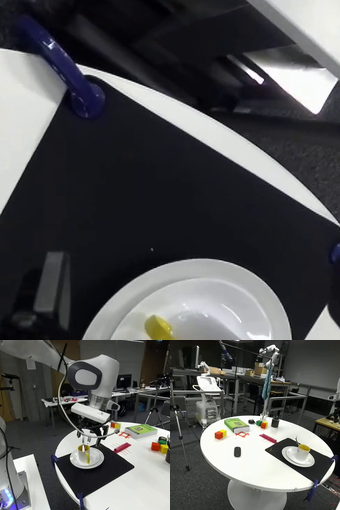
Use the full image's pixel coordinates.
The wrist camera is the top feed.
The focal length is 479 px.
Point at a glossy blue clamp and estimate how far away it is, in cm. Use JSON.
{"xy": [58, 63], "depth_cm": 38.6}
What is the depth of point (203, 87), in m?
1.112
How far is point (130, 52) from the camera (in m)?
1.055
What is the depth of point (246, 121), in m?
1.014
